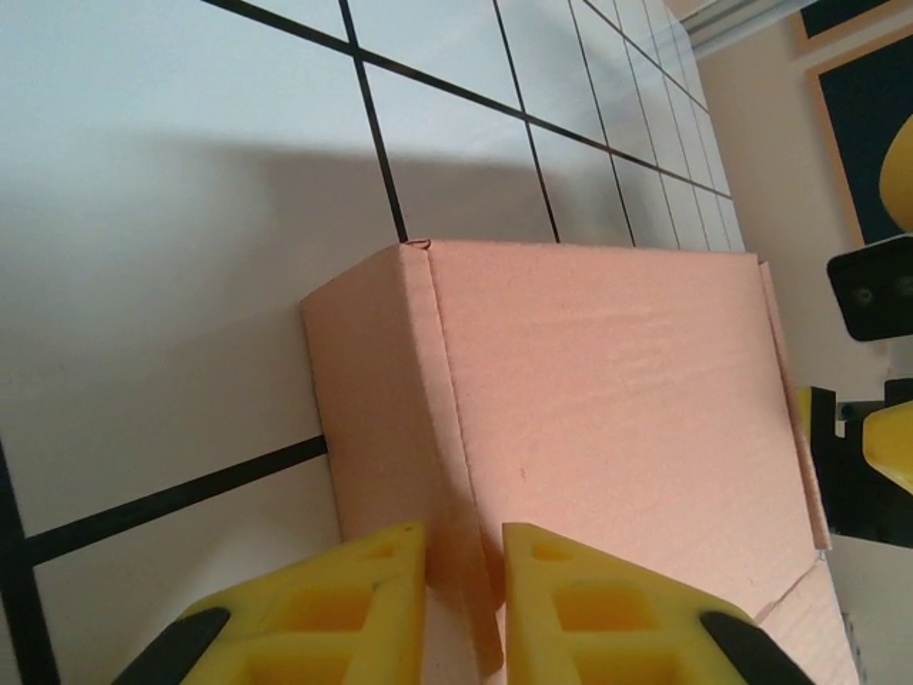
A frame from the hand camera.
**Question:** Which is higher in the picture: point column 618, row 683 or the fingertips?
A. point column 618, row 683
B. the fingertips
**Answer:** B

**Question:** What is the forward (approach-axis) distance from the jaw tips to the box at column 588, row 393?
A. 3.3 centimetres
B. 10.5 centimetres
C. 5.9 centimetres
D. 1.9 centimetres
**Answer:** A

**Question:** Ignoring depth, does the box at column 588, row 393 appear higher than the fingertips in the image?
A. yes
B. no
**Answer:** A

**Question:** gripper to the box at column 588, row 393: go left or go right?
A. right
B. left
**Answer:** A

